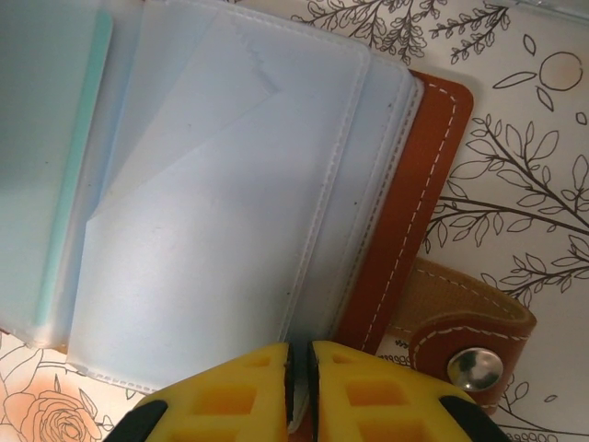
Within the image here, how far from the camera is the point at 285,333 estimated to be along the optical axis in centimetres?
9.1

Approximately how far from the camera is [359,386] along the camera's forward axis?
2.78 inches

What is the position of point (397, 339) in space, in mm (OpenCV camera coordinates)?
(25, 30, 91)

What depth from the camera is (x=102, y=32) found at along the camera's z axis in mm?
90

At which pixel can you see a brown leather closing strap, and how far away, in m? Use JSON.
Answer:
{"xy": [456, 318], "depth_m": 0.081}

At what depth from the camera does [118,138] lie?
0.092m

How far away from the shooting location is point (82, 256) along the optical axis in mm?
97

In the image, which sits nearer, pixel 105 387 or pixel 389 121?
pixel 389 121

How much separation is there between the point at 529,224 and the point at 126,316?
0.105m

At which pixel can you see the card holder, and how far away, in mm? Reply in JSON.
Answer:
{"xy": [414, 203], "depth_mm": 86}

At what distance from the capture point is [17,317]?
10.3cm

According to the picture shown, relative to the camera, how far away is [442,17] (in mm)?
85

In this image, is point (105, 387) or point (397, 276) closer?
point (397, 276)

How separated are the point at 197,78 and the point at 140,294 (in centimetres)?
5.7

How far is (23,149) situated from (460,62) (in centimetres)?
11.6

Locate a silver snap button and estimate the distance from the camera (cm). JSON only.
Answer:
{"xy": [476, 369], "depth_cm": 7.6}

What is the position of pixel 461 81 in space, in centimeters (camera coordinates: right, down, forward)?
(3.9, -3.3, 8.6)

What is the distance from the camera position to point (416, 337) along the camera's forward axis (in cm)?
8.6
